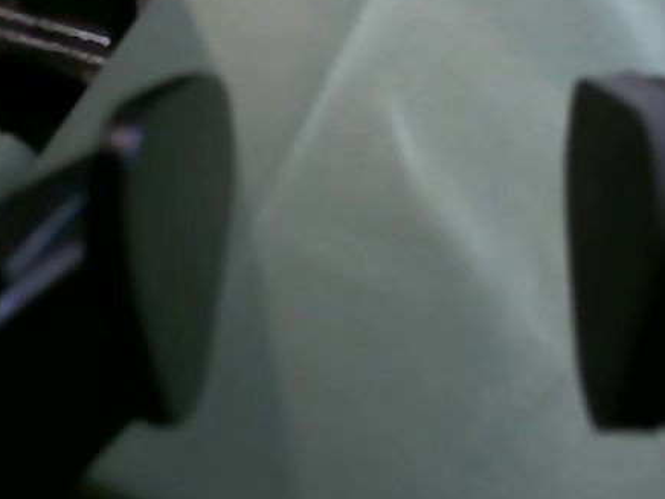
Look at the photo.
Prompt: Would you say the surface at (37, 35) is behind the surface at (255, 458), depth-wise, from the camera's view? Reply YES or NO.
Response: YES

Prompt: Please determine how far apart the surface at (133, 492) and the surface at (502, 305) are. In inches, please.
Response: 5.5 inches

Prompt: How much distance lies between the surface at (255, 458) and the surface at (261, 60), point to point? In inches, please.
Response: 6.6 inches

